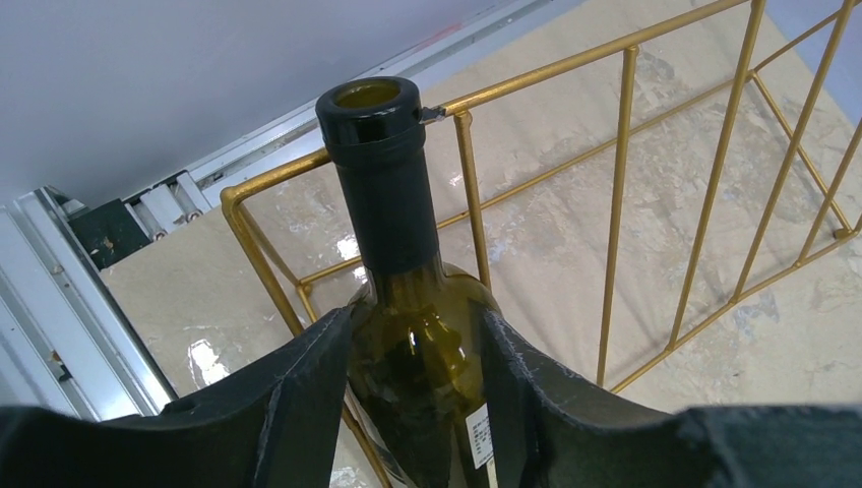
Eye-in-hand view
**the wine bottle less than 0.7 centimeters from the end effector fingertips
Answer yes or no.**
No.

